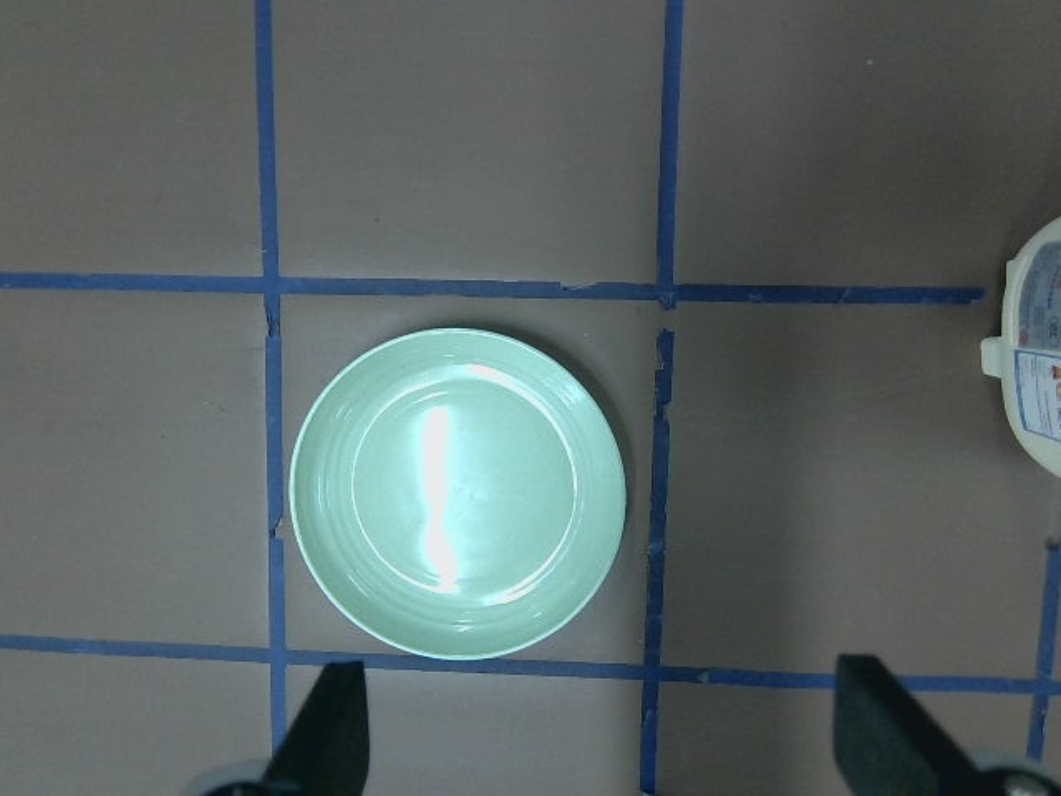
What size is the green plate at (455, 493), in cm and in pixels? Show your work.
Actual size ≈ 20.9 cm
Opposite edges: (289, 494), (625, 494)
Apparent size = 625 − 289 = 336 px
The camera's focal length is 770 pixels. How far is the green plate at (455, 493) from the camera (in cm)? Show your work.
Depth = focal length × actual size / apparent size = 770 × 20.9 / 336 = 47.9 cm
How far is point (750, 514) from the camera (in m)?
0.48
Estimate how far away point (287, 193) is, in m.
0.47
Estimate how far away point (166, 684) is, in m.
0.52
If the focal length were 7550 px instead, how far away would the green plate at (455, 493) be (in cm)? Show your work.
Depth = focal length × actual size / apparent size = 7550 × 20.9 / 336 = 469.6 cm
